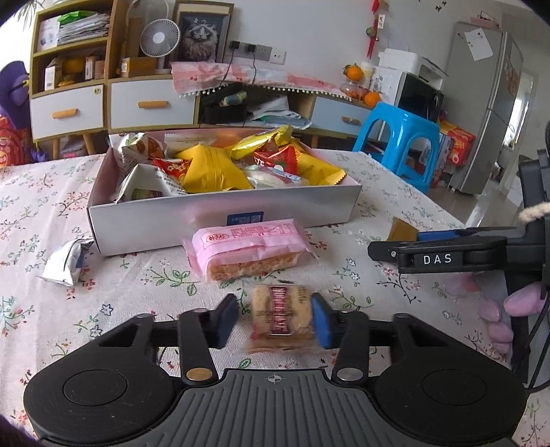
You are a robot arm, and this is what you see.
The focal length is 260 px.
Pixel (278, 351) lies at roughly 0.140 metres from the camera.
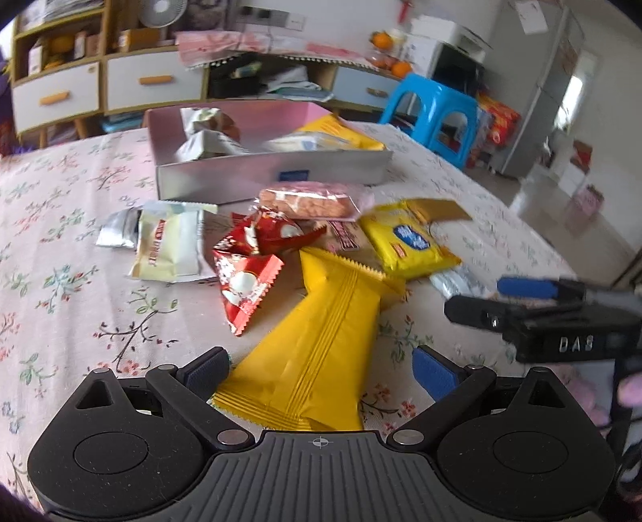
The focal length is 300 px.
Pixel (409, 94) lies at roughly 1.250 metres from the camera.
